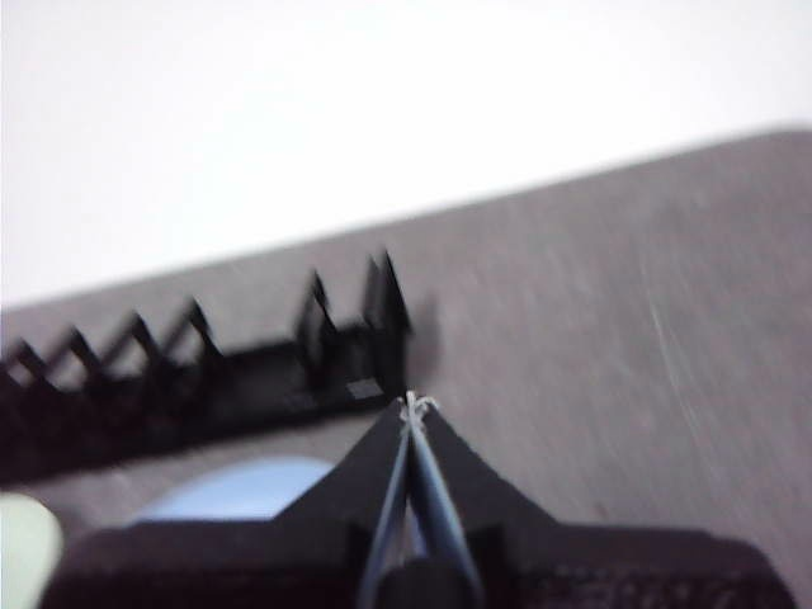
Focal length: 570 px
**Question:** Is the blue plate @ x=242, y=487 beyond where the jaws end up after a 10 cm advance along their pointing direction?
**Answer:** yes

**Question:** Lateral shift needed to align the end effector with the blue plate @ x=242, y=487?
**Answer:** 11.1 cm to the left

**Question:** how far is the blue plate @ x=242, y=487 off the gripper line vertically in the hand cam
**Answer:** 17.2 cm down

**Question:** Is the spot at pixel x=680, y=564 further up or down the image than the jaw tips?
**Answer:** down

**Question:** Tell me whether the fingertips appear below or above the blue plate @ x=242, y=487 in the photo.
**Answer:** above

